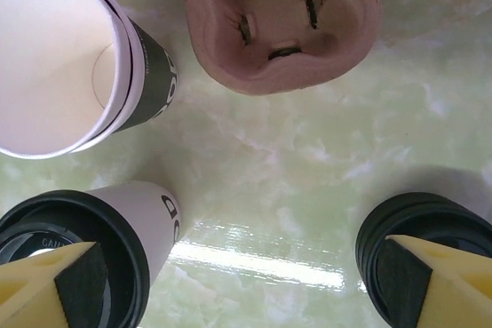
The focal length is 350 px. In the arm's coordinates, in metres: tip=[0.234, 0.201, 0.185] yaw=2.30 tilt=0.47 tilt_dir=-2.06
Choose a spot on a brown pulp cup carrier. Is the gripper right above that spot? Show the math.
Brown pulp cup carrier: at (282, 8)
Spot straight below the gripper: (279, 167)
Error right in the picture: about 0.008 m
Error up in the picture: about 0.112 m
Picture right, in the arm's axes = (cos(yaw), sin(yaw)) = (cos(2.30), sin(2.30)) = (-0.666, 0.746)
Picture up, in the arm's axes = (-sin(yaw), cos(yaw)) = (-0.746, -0.666)
Move = error right * picture right + error up * picture up = 0.008 * (-0.666, 0.746) + 0.112 * (-0.746, -0.666) = (-0.089, -0.069) m
New position = tip + move = (0.234, 0.201) + (-0.089, -0.069) = (0.145, 0.132) m
Distance to move = sqrt((-0.089)^2 + (-0.069)^2) = 0.113 m
Lined up (within 0.02 m)? 0.113 >= 0.02, so no
